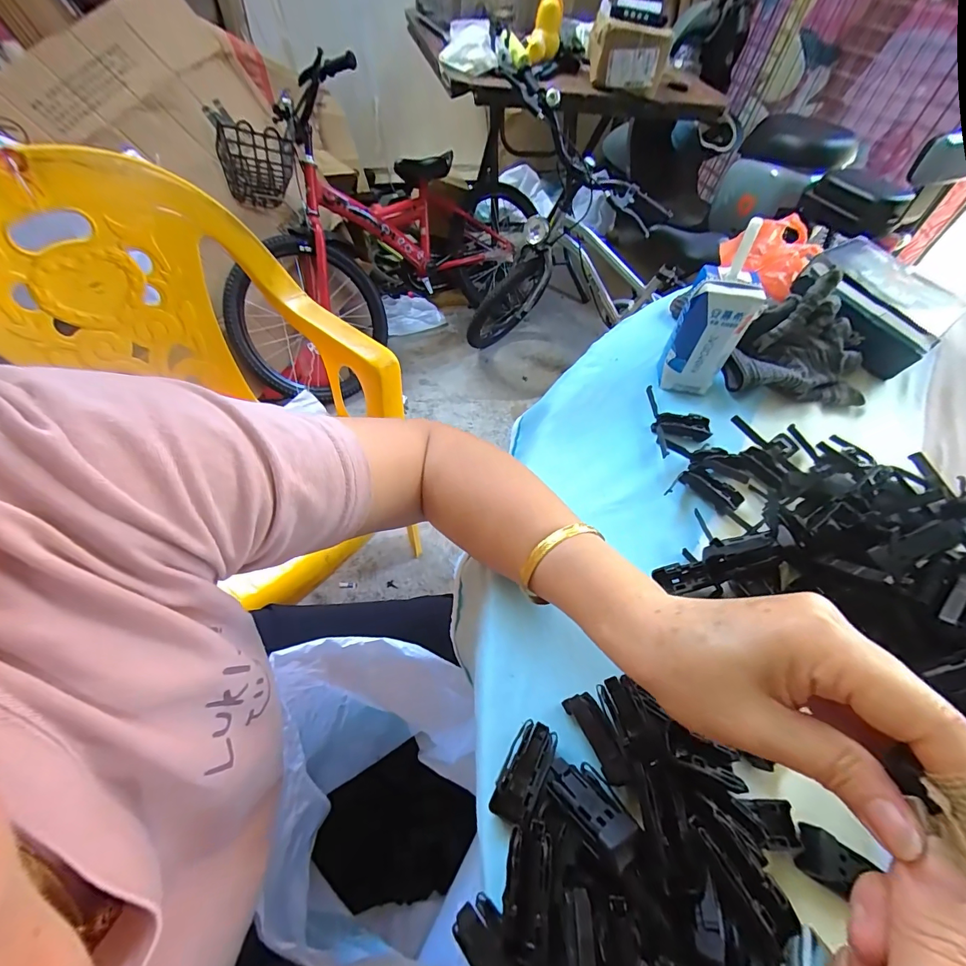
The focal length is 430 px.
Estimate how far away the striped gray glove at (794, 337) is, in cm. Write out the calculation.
Endpoints: (725, 363), (861, 363)
Actual size ~ 12.8 cm
Apparent size = 861 - 725 = 136 px
Distance from the camera = focal length * actual size / apparent size = 430 * 12.8 / 136 = 40.5 cm
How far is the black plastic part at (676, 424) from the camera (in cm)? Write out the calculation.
Endpoints: (647, 386), (690, 458)
Actual size ~ 7.3 cm
Apparent size = sqrt((690 - 647)**2 + (458 - 386)**2) = 84 px
Distance from the camera = focal length * actual size / apparent size = 430 * 7.3 / 84 = 37.4 cm
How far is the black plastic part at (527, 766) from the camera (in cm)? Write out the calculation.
Endpoints: (545, 725), (504, 821)
Actual size ~ 5.5 cm
Apparent size = sqrt((545 - 504)**2 + (821 - 725)**2) = 104 px
Distance from the camera = focal length * actual size / apparent size = 430 * 5.5 / 104 = 22.7 cm
